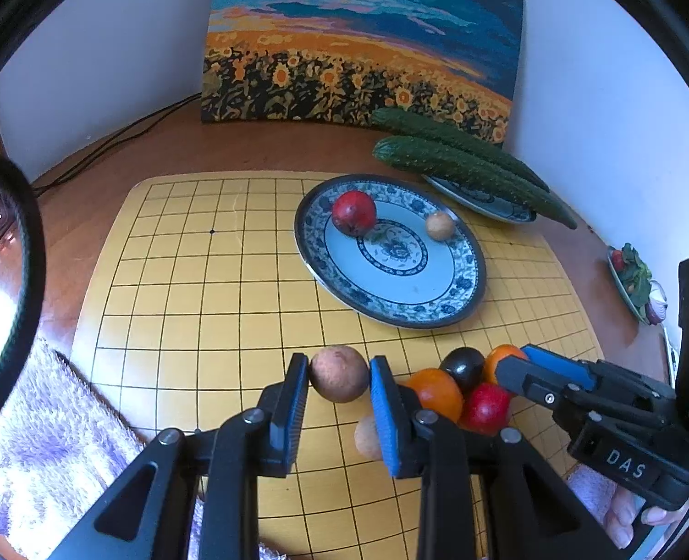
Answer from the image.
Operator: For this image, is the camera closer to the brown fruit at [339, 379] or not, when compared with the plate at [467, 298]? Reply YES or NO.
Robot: YES
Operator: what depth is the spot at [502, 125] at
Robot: Approximately 0.388m.
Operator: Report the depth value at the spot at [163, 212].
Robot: Close to 0.185m.
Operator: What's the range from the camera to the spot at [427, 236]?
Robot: Roughly 0.223m from the viewpoint.
